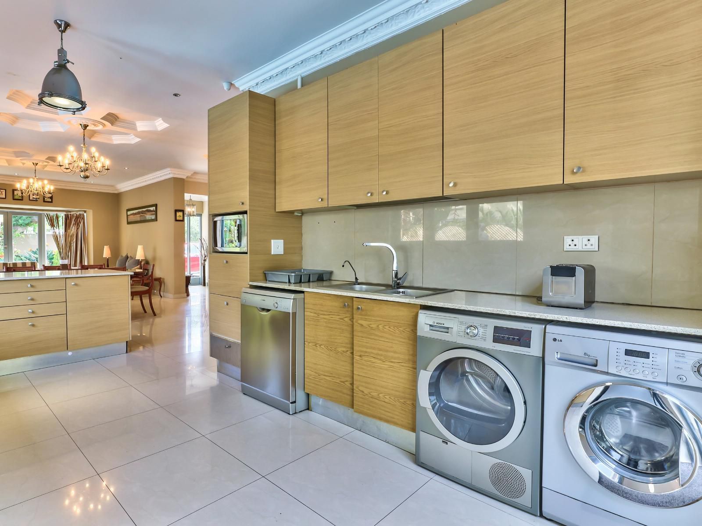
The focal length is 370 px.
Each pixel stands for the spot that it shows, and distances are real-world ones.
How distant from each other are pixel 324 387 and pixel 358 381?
1.12 feet

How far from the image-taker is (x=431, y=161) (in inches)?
86.9

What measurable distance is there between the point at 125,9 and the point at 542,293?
3266 mm

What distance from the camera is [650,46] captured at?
1523 mm

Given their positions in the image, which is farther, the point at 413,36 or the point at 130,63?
the point at 130,63

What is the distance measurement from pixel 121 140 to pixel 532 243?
628cm

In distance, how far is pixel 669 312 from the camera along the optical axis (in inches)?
63.9

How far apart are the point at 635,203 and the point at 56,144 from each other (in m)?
7.77

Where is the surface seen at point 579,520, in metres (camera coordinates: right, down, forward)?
(0.92, 1.04, 1.48)

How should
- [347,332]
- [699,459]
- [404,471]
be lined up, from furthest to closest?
1. [347,332]
2. [404,471]
3. [699,459]

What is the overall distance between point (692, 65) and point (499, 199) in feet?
3.24

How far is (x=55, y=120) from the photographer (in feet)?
16.6

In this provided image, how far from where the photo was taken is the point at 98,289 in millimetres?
3881

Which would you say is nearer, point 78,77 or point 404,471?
point 404,471

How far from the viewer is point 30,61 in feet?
10.7

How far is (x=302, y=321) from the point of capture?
103 inches

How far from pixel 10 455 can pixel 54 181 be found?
357 inches

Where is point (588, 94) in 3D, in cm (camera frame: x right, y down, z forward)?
(108, -77, 167)

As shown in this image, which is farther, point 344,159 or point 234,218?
point 234,218

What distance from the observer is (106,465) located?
196 cm

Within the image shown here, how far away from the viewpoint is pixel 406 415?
202 cm

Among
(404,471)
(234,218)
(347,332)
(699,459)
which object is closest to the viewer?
(699,459)

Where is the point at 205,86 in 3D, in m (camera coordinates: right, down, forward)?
(-1.50, -1.83, 3.80)
